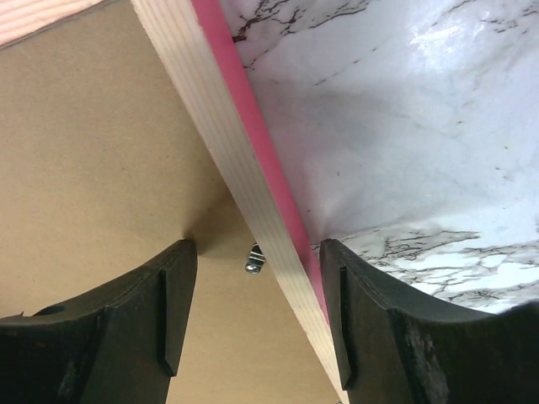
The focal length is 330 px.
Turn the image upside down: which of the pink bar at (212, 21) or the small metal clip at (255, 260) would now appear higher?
The small metal clip.

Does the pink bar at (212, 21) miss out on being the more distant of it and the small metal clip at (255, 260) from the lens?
Yes.

